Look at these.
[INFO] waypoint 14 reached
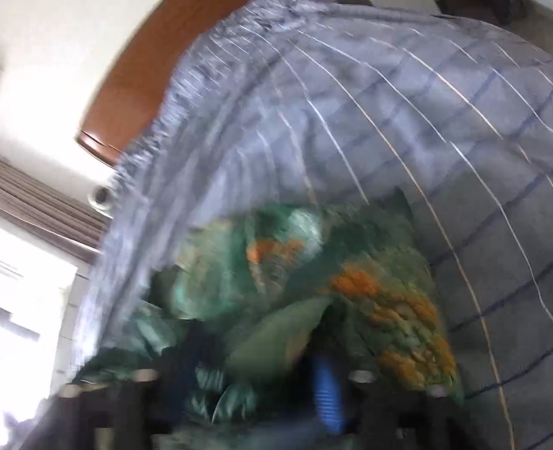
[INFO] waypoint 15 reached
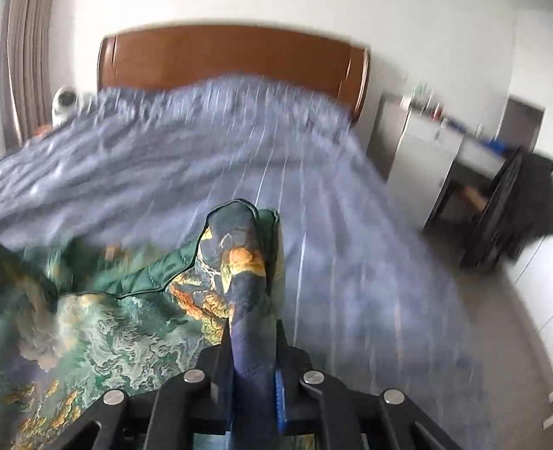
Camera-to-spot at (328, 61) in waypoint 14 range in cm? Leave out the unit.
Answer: 40
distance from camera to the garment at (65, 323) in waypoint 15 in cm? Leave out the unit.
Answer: 19
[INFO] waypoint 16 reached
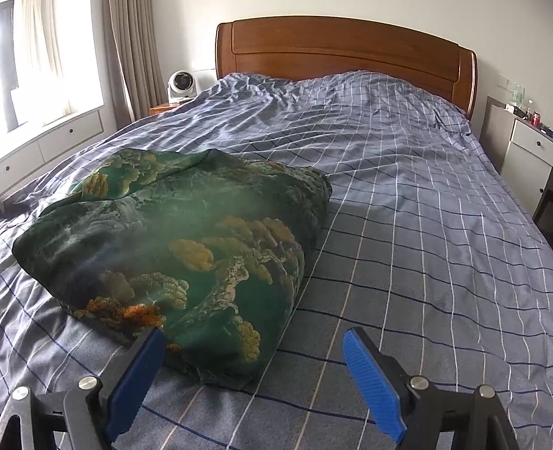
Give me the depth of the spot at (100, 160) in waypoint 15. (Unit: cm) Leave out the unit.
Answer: 62
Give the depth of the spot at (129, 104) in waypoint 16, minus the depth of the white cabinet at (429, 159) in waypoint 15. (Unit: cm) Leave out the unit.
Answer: 47
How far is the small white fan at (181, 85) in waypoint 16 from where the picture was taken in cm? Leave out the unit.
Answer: 185
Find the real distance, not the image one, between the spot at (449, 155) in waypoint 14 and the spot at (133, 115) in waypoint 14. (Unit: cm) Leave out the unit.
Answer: 184
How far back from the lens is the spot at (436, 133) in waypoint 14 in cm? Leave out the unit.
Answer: 19
